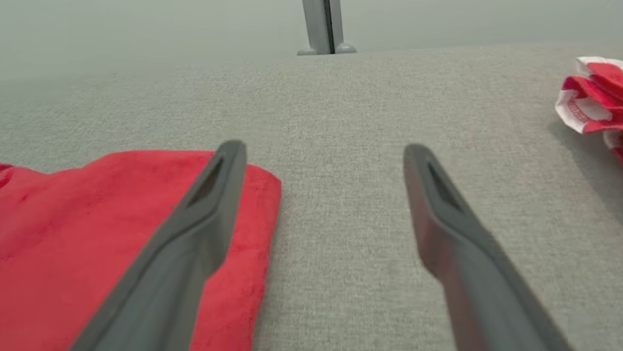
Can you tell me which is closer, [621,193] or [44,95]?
[621,193]

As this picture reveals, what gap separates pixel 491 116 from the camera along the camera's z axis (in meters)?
0.290

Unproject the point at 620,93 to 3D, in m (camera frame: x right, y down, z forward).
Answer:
(0.182, -0.048, 0.222)

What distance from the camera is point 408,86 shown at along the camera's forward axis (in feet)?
1.114

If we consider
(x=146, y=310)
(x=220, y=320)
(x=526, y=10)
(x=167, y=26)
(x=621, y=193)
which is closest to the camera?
(x=146, y=310)

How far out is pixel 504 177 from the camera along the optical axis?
0.243 meters

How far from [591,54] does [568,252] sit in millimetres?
260

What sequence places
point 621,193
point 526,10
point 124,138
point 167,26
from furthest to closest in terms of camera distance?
point 167,26, point 526,10, point 124,138, point 621,193

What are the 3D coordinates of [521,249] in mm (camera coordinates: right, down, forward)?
(109, 38, 207)

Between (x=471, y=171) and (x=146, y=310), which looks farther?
(x=471, y=171)

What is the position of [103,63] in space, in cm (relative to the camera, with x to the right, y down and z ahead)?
(-42.4, -22.8, 81.1)

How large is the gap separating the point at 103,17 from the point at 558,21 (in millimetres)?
808

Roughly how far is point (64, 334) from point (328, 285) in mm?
117

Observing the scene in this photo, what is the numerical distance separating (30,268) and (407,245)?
18.9 centimetres

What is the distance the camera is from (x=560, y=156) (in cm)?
25.0

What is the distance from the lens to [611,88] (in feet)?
0.753

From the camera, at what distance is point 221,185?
0.302 ft

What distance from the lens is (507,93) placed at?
1.029 ft

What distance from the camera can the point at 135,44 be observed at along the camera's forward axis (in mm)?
768

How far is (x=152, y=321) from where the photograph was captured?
0.067 m

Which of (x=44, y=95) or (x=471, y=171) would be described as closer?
(x=471, y=171)

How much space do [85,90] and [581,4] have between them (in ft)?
2.332

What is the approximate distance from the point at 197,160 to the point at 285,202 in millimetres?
59
